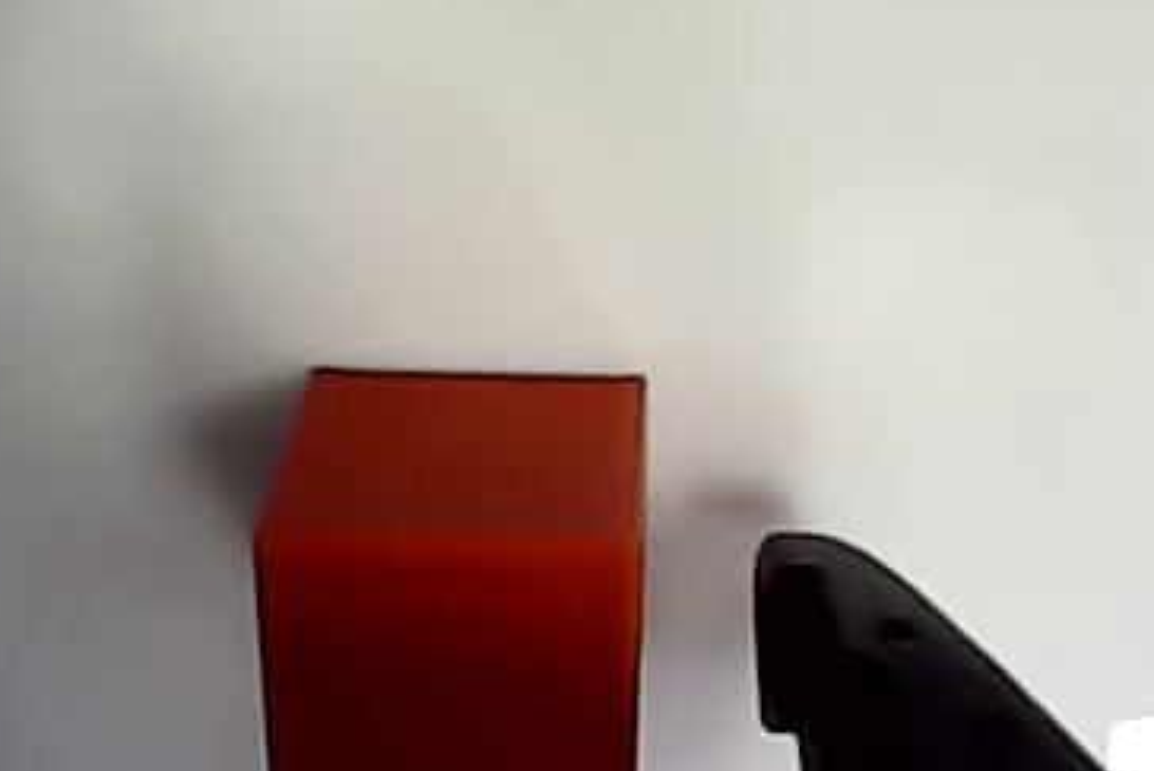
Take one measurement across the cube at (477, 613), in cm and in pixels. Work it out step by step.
Real span ≈ 1.9 cm
Edge pixels: (259, 608), (639, 618)
Apparent span = √((639 − 259)² + (618 − 608)²) = 380 px
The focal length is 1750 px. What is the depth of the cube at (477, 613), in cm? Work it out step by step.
Distance = focal length × real span / apparent span = 1750 × 1.9 / 380 = 8.8 cm
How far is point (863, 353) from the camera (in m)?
0.099
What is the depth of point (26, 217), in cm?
10.0
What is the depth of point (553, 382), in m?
0.101
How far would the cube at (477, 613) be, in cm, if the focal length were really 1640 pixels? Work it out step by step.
Distance = focal length × real span / apparent span = 1640 × 1.9 / 380 = 8.2 cm
